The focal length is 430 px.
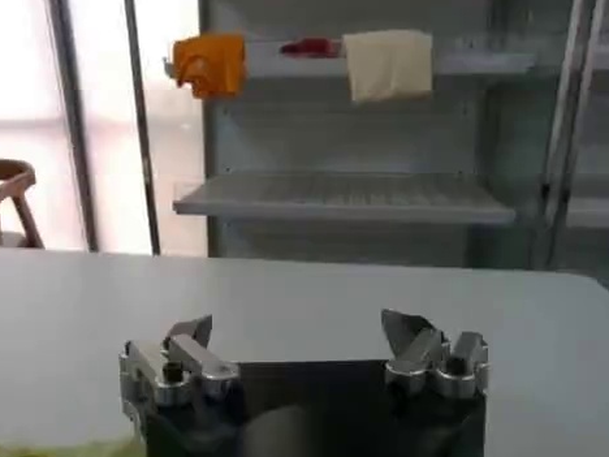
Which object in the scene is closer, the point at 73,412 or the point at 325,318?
the point at 73,412

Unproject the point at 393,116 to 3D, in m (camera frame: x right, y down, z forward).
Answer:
(0.287, -0.362, 1.411)

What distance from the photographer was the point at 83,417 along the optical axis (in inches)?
12.73

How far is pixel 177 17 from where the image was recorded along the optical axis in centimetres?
160.0

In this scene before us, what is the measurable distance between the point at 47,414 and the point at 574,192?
1.479m

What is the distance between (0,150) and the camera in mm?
1948

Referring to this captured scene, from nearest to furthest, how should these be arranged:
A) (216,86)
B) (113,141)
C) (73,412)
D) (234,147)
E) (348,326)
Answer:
(73,412) → (348,326) → (216,86) → (234,147) → (113,141)

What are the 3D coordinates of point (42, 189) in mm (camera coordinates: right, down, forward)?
(-1235, -184, 1975)

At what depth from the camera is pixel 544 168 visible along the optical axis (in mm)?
953

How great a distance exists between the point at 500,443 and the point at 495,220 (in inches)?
34.74

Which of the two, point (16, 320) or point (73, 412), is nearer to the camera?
point (73, 412)

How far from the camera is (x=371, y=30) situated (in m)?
1.376

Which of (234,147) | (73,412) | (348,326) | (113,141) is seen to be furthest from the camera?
(113,141)

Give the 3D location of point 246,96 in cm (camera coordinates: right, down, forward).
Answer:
(-19.7, -44.2, 145.0)

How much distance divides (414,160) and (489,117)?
0.849 ft

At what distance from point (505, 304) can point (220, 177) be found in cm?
111.0

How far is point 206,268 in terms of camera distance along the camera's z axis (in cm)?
59.5

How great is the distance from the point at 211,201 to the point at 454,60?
2.339 ft

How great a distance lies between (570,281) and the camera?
1.816 ft

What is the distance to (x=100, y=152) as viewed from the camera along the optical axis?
184.9 cm

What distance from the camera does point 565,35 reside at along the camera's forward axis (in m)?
0.879

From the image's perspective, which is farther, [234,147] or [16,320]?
[234,147]

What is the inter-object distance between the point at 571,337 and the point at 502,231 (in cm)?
97.7
